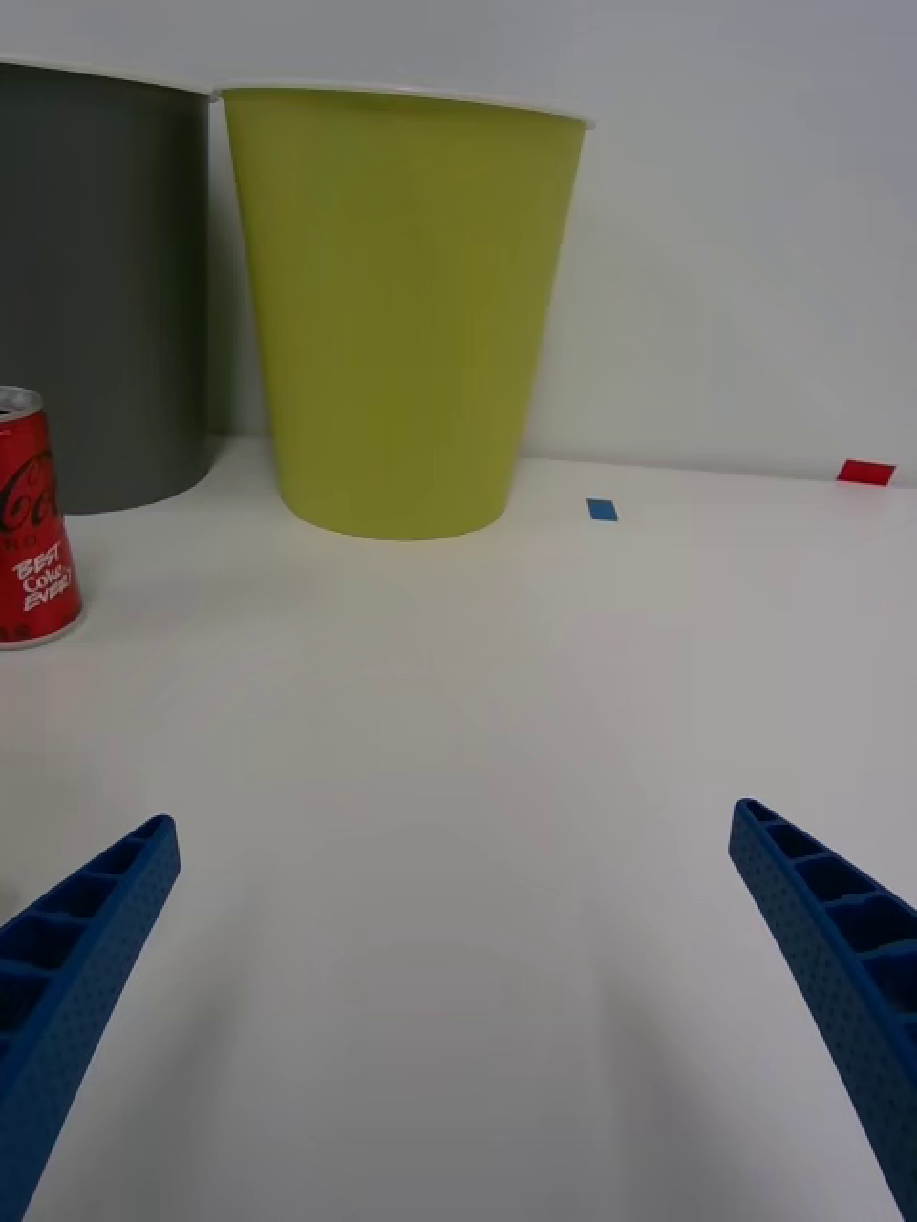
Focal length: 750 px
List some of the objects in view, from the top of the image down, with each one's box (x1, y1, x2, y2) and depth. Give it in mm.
- dark gray bin: [0, 63, 210, 514], 377 mm
- yellow-green bin: [222, 84, 588, 538], 362 mm

